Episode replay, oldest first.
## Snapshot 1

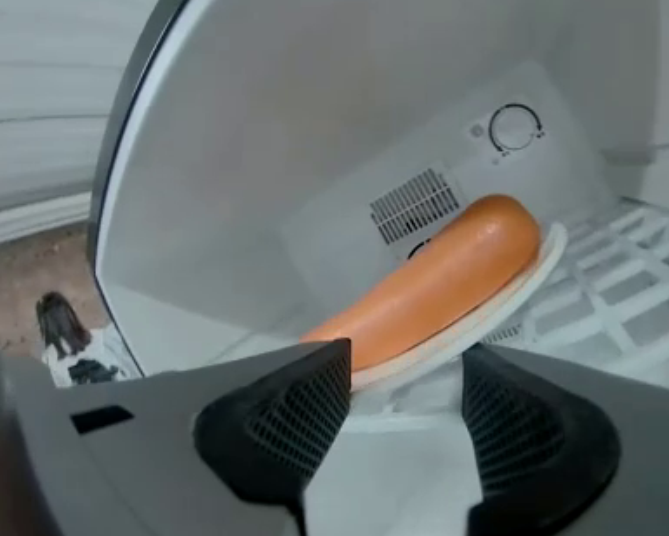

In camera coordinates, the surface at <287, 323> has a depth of 31.2 centimetres.
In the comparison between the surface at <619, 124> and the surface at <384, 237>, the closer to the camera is the surface at <619, 124>.
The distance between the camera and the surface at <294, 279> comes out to 33.6 centimetres.
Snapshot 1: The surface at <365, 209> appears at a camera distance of 26.5 centimetres.
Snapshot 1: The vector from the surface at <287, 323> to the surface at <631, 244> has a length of 32.0 centimetres.
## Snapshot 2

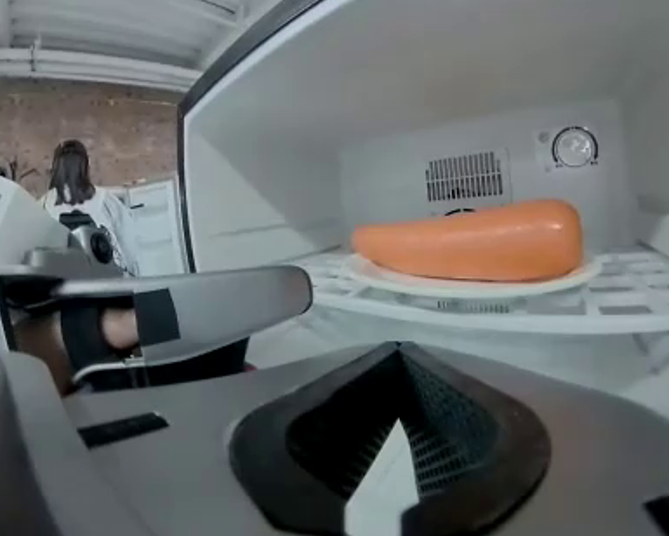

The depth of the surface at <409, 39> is 10.4 centimetres.
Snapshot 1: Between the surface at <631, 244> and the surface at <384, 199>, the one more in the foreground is the surface at <631, 244>.
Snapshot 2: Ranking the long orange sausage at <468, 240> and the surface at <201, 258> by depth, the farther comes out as the surface at <201, 258>.
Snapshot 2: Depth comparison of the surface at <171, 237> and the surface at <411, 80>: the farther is the surface at <171, 237>.
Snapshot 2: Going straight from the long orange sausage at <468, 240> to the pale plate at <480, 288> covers 2.9 centimetres.
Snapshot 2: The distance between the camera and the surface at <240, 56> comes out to 14.0 centimetres.
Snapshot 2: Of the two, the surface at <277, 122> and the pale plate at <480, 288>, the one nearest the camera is the pale plate at <480, 288>.
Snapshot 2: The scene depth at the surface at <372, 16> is 9.1 centimetres.
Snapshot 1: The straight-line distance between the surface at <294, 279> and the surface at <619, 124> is 34.7 centimetres.
